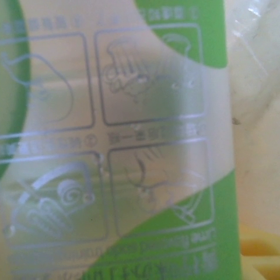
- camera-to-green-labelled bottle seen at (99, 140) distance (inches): 2
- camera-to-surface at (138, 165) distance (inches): 2
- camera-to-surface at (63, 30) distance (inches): 2
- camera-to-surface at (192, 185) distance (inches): 2
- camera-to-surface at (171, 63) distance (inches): 2
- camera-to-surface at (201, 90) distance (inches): 2
